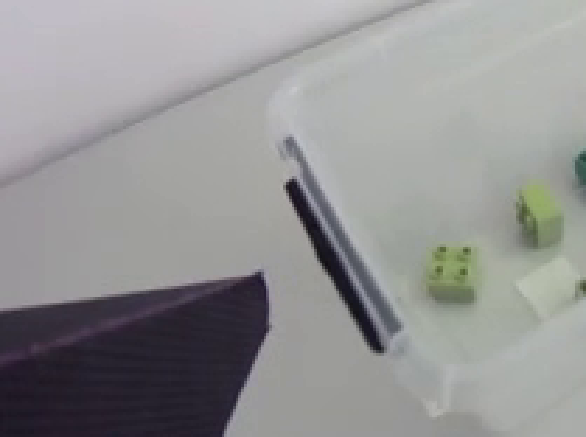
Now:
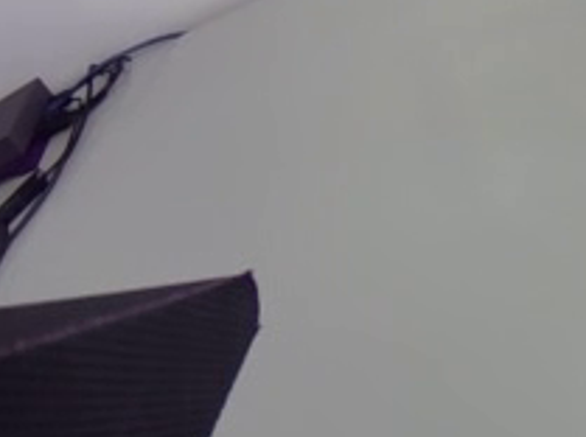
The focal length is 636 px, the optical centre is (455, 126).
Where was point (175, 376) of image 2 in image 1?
on the gripper
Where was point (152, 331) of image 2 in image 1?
on the gripper
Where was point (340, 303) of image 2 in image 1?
out of view
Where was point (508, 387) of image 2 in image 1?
out of view
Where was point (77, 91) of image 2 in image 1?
out of view
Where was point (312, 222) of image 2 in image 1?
out of view
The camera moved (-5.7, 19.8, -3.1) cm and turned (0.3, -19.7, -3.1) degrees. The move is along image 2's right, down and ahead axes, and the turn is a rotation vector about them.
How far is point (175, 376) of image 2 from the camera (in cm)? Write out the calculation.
In image 1: it moves with the camera, so can't triangulate
Estimated depth ≈ 7.5 cm
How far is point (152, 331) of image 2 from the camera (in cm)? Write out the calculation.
In image 1: it moves with the camera, so can't triangulate
Estimated depth ≈ 7.1 cm
